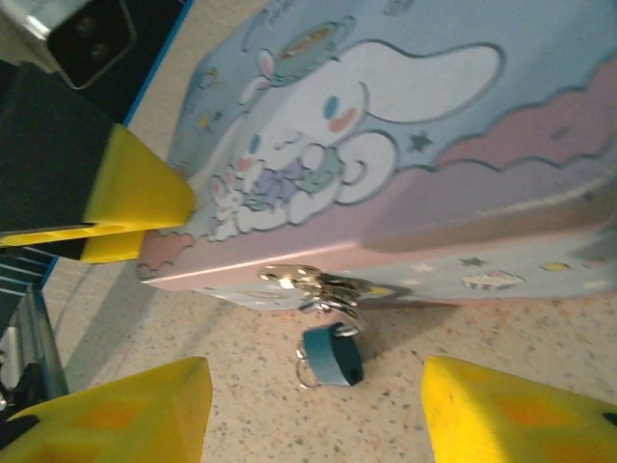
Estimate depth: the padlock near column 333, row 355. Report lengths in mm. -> approximately 145 millimeters
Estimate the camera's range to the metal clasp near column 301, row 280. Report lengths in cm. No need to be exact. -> approximately 12 centimeters
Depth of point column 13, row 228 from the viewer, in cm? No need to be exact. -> approximately 11 centimeters
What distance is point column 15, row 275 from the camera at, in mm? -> approximately 584 millimeters
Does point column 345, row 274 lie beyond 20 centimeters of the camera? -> no
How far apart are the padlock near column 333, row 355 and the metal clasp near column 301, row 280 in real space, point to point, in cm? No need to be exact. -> approximately 5 centimeters
